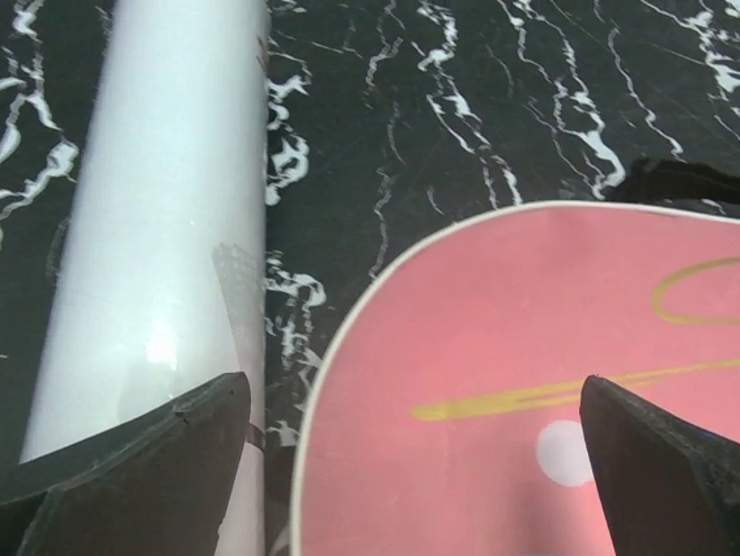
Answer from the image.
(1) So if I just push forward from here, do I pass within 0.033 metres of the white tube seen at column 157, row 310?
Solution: No
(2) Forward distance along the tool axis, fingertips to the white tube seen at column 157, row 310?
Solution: 0.021 metres
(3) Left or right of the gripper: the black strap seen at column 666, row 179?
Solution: Right
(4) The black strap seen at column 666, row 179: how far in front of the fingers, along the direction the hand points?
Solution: 0.137 metres
